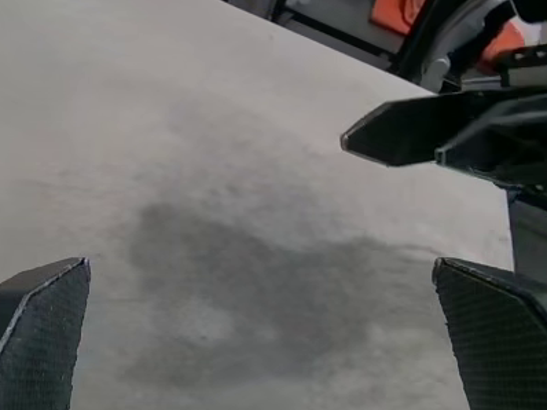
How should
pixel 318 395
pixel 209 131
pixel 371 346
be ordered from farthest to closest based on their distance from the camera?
pixel 209 131
pixel 371 346
pixel 318 395

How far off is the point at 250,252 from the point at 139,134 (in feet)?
0.40

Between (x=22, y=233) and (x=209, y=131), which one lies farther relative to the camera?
(x=209, y=131)

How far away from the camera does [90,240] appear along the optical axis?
0.26 meters

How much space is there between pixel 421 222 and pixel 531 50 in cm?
16.7

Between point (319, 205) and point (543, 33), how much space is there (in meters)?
0.16

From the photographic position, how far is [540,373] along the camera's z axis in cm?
7.5

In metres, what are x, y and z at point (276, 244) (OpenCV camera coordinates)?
(0.002, 0.023, 0.313)

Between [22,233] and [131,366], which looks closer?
[131,366]

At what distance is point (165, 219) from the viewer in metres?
0.30

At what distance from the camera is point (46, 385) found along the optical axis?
0.250 feet

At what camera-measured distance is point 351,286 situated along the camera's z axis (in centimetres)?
30.6

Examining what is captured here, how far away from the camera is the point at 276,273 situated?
0.962ft

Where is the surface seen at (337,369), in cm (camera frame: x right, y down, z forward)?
(2.9, 7.7, 25.5)

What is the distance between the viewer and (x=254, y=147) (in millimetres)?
393

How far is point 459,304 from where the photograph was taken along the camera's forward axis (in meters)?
0.10

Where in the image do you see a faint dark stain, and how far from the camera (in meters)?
(237,282), 0.277 meters

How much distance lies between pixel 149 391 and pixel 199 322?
1.80 inches
